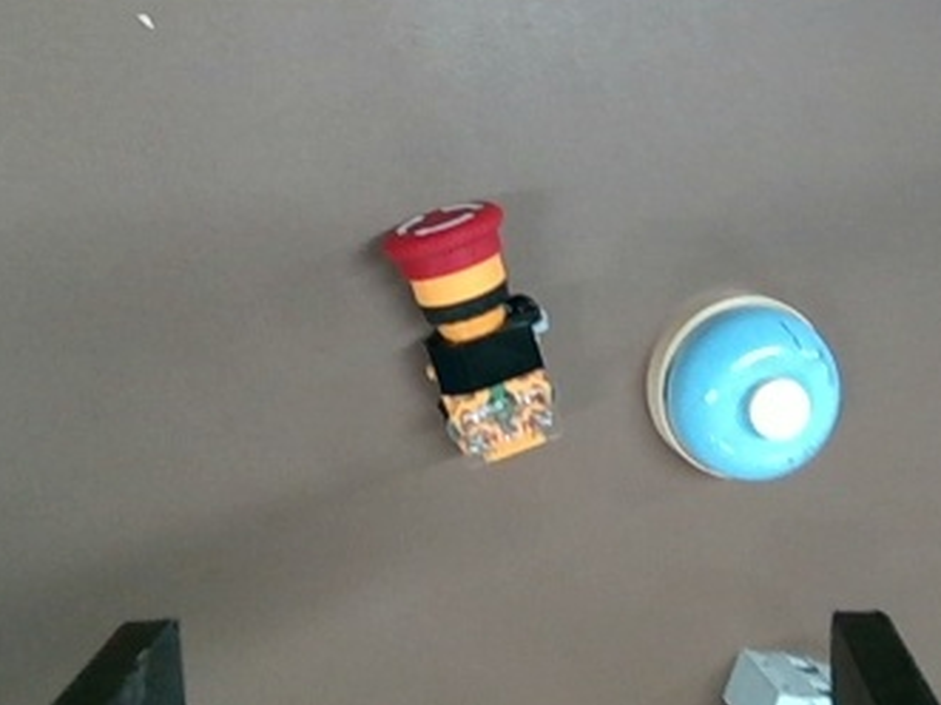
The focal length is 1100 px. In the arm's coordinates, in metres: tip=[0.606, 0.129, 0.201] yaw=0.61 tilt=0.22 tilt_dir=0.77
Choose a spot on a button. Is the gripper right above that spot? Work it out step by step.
Button: pixel (473, 331)
Spot straight below the gripper: (407, 369)
Gap right in the image ≈ 0.019 m
Gap up in the image ≈ 0.016 m
Image right, in the arm's axes = (cos(yaw), sin(yaw)) = (cos(0.61), sin(0.61)) = (0.820, 0.573)
Image up, in the arm's axes = (-sin(yaw), cos(yaw)) = (-0.573, 0.820)
Move = gap right × image right + gap up × image up = 0.019 × (0.820, 0.573) + 0.016 × (-0.573, 0.820) = (0.006, 0.024) m
Goal = tip + move = (0.606, 0.129) + (0.006, 0.024) = (0.612, 0.153) m
Distance to move = √(0.006² + 0.024²) = 0.025 m
Lined up (within 0.02 m)? 0.025 ≥ 0.02, so no
